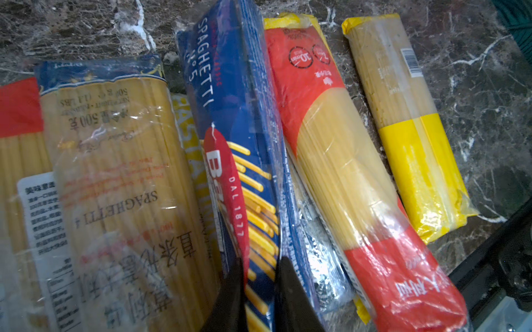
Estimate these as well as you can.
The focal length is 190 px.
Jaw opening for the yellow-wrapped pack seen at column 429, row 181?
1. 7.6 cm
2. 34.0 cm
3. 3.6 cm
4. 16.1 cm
1. 7.6 cm
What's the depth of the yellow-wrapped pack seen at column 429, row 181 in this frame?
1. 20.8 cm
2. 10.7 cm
1. 20.8 cm
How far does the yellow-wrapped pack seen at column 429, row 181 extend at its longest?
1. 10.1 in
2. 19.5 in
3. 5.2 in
1. 10.1 in
